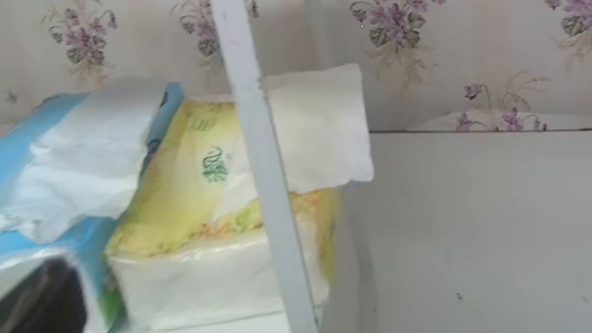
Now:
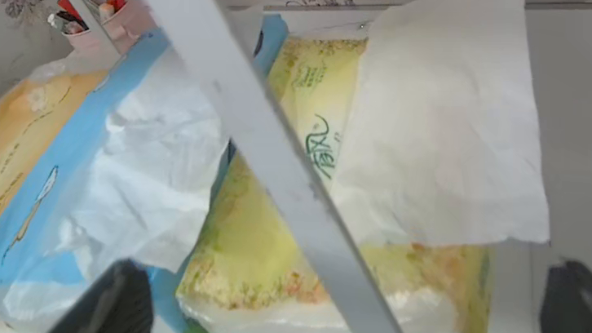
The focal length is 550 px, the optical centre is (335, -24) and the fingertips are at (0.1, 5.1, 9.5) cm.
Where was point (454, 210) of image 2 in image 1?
[315, 177]
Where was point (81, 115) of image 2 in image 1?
out of view
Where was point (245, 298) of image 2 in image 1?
[161, 250]
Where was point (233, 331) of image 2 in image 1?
[146, 280]
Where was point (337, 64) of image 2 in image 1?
[225, 116]
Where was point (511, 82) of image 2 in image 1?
[352, 116]
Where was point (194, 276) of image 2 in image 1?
[119, 239]
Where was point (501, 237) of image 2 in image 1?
[346, 181]
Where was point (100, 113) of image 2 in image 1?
[21, 144]
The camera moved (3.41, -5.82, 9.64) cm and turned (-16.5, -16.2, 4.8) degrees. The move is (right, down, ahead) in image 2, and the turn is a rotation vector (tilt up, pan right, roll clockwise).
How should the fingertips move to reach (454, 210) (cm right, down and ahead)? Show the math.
In image 1: (315, 177)
Lens distortion: small
Without the rotation = (315, 177) rotated by (16.5, 16.2, -4.8) degrees = (481, 8)
Shift in y = 8 - 210 = -202 px
Pixels from centre = 8 - (-24) = 32 px
Depth = (focal length * move down - pixels from centre * move ahead) / shift = (550 * (-5.82) - 32 * 9.64) / (-202) = (-3201 - 308.48) / (-202) = -3509.48 / (-202) = 17.4 cm
Right of the camera ≈ 3.8 cm
Down from the camera ≈ 6.9 cm
Offset = (right, down, depth) - fingertips = (3.8, 6.9, 17.4) - (0.1, 5.1, 9.5) = (3.7, 1.8, 7.9) cm
Between the fingers? no
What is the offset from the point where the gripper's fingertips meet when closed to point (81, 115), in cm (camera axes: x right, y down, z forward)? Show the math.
In image 1: out of view, so can't triangulate
Estimated depth ≈ 27.2 cm
Right of the camera ≈ -12.6 cm
Down from the camera ≈ 6.4 cm
Offset = (right, down, depth) - fingertips = (-12.6, 6.4, 27.2) - (0.1, 5.1, 9.5) = (-12.7, 1.3, 17.7) cm
Between the fingers? no
